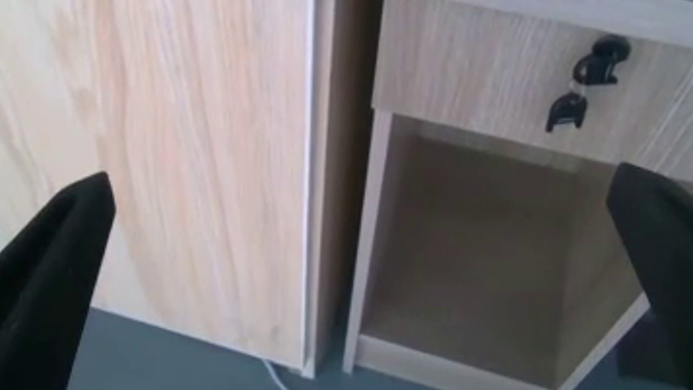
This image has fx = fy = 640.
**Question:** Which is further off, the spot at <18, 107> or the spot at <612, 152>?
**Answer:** The spot at <18, 107>, by depth.

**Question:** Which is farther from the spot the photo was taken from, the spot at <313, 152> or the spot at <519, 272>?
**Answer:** The spot at <519, 272>, by depth.

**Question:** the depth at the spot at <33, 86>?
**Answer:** Around 53.5 cm.

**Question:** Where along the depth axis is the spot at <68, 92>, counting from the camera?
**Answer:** Estimated at 53.0 cm.

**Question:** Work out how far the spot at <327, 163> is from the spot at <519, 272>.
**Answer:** Roughly 48.0 cm in a straight line.

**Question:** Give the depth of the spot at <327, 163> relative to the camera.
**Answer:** Maybe 53.5 cm.

